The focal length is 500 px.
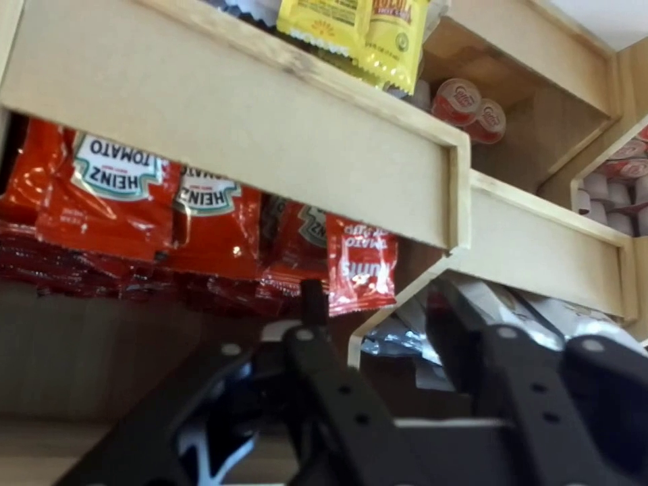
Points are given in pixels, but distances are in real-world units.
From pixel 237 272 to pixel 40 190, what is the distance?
65 millimetres

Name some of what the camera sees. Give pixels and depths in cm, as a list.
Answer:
- wooden bin (231, 128): 14.5 cm
- red packet (361, 270): 18.8 cm
- yellow packets (353, 34): 20.7 cm

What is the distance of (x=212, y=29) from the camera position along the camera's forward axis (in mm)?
144

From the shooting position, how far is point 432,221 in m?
0.19

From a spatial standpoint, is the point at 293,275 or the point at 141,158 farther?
the point at 293,275

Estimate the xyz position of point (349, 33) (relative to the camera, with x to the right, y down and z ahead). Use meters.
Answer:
(0.010, -0.087, 0.206)

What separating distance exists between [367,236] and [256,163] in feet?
0.19

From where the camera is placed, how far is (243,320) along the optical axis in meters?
0.29

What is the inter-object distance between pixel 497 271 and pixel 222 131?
14.5 cm

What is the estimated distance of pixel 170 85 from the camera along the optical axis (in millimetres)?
136

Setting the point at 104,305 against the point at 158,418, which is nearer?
the point at 158,418

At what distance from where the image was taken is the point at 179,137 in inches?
5.32

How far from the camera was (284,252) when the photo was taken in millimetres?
186

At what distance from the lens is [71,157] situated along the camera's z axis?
0.13 metres

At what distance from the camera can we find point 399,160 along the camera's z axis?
184 mm

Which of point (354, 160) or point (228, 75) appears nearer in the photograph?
point (228, 75)

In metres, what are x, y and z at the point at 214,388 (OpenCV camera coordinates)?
(-0.023, 0.031, 0.103)

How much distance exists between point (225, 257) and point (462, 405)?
0.790 feet
